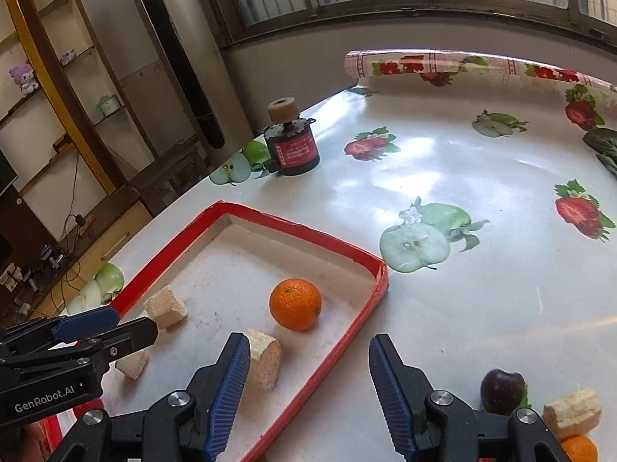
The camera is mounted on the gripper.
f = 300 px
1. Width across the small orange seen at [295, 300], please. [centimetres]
3.6 centimetres
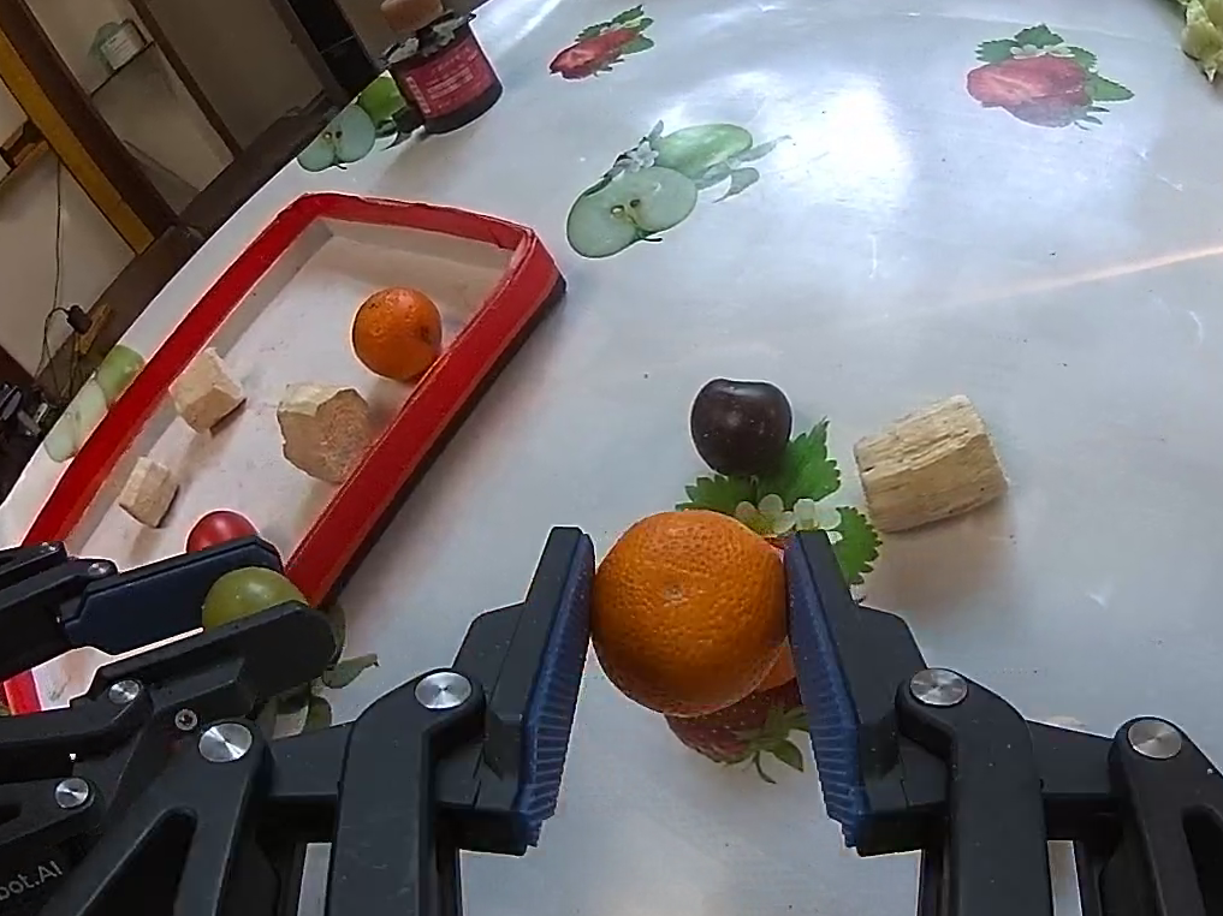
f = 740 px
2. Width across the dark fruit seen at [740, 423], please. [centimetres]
2.7 centimetres
